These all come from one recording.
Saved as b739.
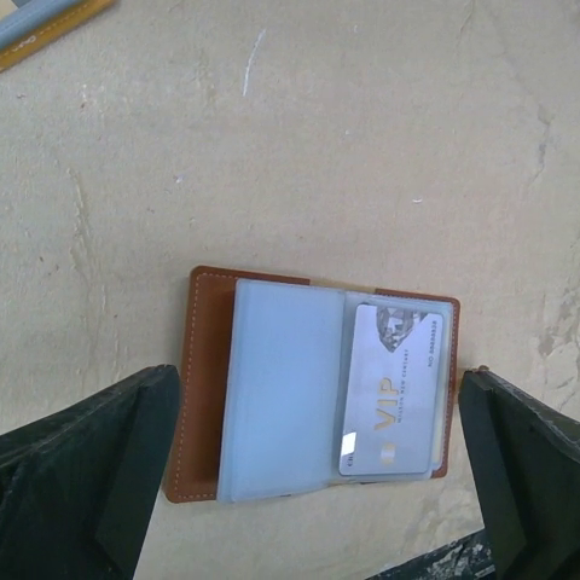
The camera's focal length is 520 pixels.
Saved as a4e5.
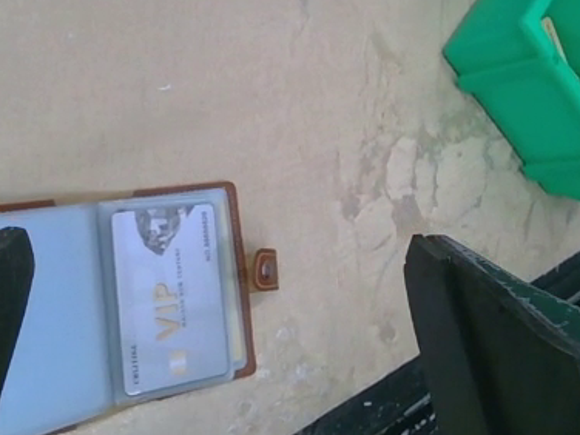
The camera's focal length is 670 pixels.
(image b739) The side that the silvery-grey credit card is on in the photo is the right.
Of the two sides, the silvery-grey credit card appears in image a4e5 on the left.
